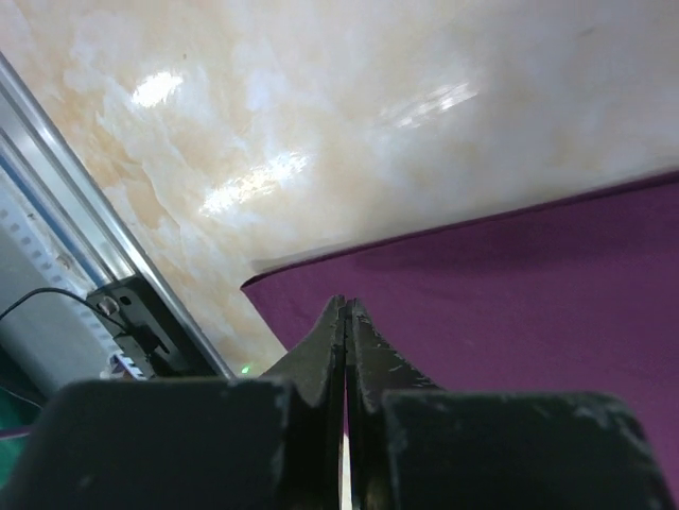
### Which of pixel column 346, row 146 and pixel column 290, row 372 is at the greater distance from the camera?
pixel column 346, row 146

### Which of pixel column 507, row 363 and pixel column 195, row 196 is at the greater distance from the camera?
pixel column 195, row 196

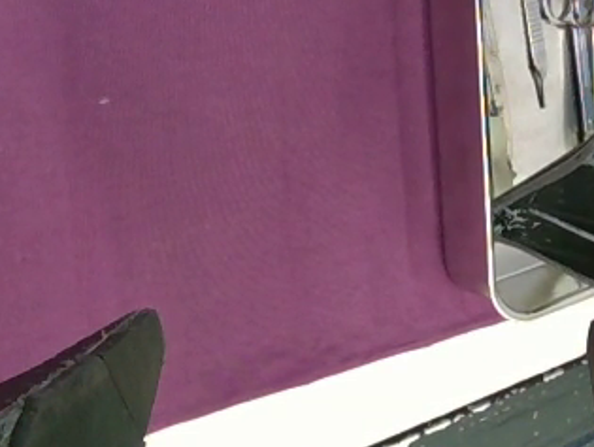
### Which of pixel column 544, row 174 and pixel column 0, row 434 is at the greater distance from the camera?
pixel column 544, row 174

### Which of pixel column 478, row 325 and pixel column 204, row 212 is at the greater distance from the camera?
pixel column 478, row 325

